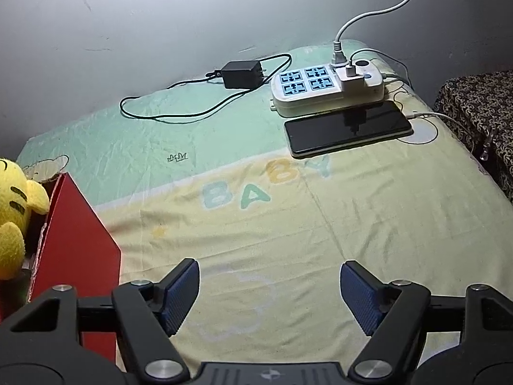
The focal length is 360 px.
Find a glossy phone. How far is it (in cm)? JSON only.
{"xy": [348, 128], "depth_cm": 47.5}
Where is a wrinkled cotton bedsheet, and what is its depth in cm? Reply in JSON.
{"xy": [365, 212], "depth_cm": 37.5}
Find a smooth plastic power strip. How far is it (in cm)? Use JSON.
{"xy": [327, 87], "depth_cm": 51.3}
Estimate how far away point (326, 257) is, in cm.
34.3
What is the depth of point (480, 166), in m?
0.390
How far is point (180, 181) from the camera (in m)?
0.469
